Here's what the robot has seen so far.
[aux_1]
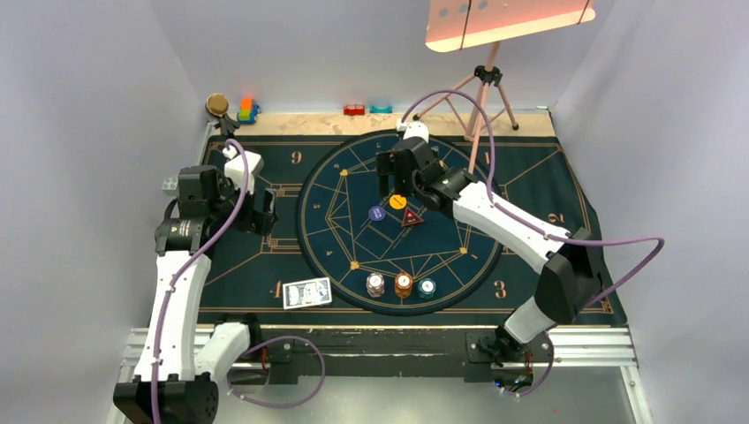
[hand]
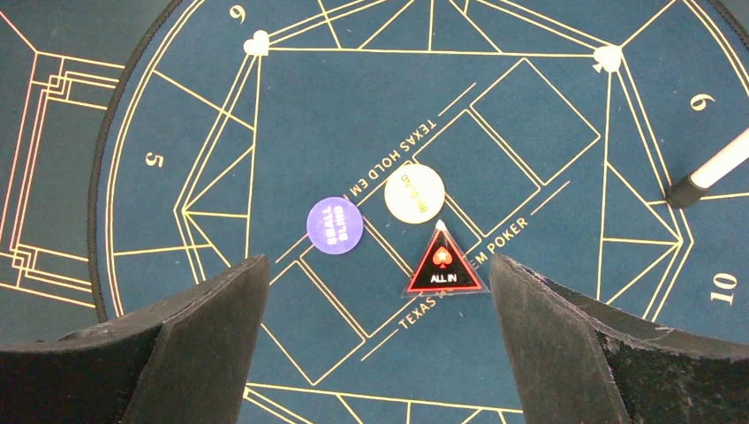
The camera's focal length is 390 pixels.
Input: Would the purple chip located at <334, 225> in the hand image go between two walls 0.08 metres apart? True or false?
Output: true
